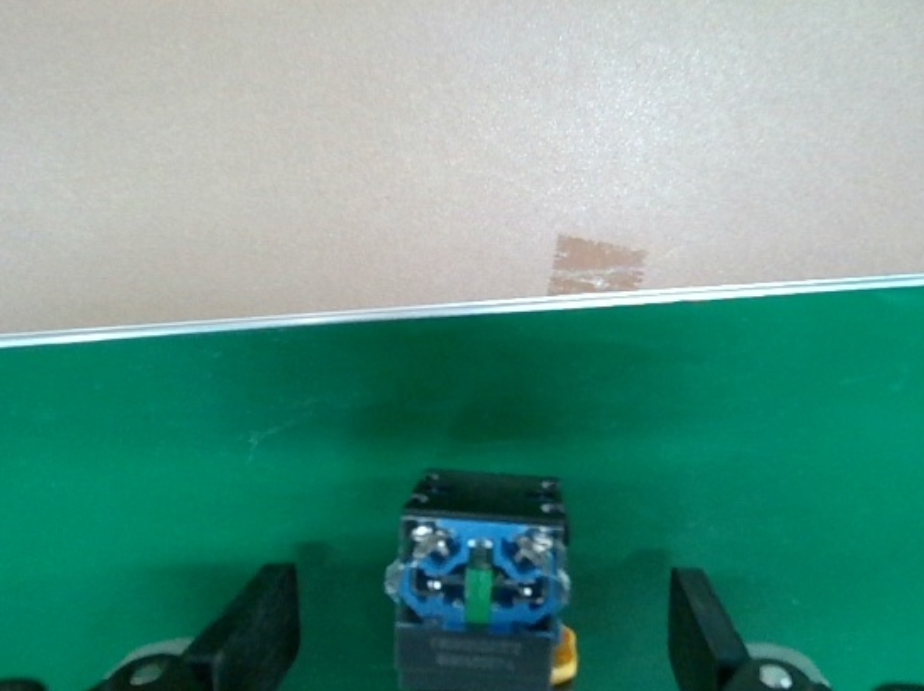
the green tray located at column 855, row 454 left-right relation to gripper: Right.
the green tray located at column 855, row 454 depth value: 0.148 meters.
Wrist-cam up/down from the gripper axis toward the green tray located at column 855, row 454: Up.
